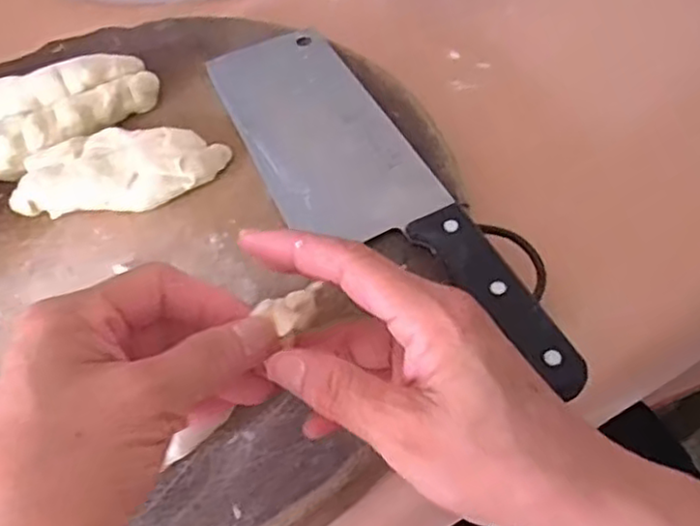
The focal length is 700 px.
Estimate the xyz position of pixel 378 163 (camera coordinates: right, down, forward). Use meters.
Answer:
(0.016, -0.054, 0.381)

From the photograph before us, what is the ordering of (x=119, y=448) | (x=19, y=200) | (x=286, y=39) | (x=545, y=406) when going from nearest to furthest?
(x=119, y=448) → (x=545, y=406) → (x=19, y=200) → (x=286, y=39)

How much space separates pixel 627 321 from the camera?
67.3 cm

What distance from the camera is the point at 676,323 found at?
647 mm

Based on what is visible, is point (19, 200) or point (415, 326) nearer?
point (415, 326)

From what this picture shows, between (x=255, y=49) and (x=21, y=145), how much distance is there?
15.3cm

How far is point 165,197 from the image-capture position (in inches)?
14.85

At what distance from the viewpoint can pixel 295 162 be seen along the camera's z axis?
387mm

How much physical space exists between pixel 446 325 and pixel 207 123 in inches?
9.68

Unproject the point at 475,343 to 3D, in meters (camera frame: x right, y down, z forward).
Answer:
(0.040, 0.026, 0.223)

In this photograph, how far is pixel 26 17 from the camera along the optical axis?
57.7cm

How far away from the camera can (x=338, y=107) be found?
1.344ft

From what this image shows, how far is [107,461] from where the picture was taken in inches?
7.39

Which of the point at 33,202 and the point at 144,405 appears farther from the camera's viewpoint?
the point at 33,202

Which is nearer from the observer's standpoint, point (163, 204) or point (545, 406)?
point (545, 406)

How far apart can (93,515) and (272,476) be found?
0.381 ft

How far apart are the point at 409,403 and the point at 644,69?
444mm

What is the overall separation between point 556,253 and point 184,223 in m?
0.43

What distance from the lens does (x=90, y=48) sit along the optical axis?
469mm

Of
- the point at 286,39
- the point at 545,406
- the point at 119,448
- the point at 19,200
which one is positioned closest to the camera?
the point at 119,448

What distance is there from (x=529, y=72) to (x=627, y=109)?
0.09 metres

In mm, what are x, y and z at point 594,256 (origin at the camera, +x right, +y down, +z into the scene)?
(236, -6, 672)

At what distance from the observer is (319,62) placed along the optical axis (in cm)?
43.5
